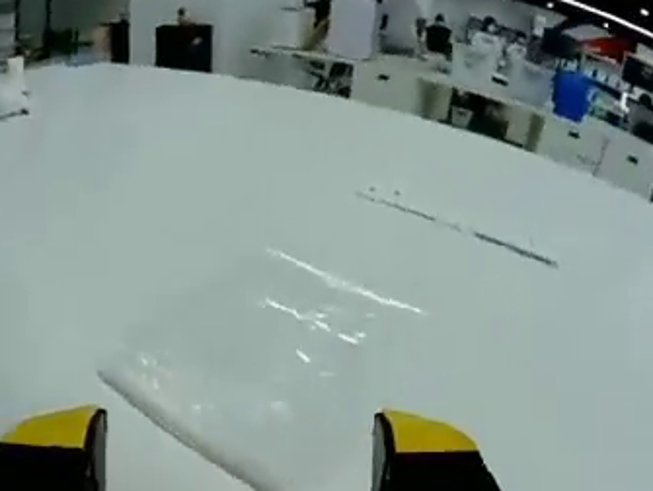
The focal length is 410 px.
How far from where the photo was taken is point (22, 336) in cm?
23.7

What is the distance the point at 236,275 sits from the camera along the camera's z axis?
1.172ft

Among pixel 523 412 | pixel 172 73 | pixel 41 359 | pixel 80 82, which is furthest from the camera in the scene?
pixel 172 73

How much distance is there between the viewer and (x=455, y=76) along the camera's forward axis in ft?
7.285

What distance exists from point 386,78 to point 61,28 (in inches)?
211.03

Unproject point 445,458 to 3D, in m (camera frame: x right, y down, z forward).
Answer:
(0.029, 0.048, 0.083)

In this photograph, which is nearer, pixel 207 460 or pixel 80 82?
pixel 207 460

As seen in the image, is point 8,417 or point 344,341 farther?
point 344,341

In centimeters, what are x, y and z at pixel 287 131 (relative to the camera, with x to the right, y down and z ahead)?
(-7.1, -21.9, 77.0)

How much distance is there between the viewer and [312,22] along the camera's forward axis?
2528 mm

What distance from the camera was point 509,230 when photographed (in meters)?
0.531

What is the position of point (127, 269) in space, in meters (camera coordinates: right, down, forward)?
(-0.173, 0.024, 0.332)

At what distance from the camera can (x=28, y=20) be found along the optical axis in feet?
13.758

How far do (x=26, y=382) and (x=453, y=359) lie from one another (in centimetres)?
31.0

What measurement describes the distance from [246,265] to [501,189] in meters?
0.504

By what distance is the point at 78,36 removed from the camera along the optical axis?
471.4 cm

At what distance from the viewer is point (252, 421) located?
233 millimetres

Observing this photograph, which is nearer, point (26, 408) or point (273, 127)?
point (26, 408)

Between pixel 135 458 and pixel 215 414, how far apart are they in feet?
0.188

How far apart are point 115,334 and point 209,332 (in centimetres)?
7.0

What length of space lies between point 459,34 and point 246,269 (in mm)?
6631

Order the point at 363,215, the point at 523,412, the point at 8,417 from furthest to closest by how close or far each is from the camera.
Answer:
the point at 363,215, the point at 523,412, the point at 8,417

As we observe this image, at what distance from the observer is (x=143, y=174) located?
19.96 inches
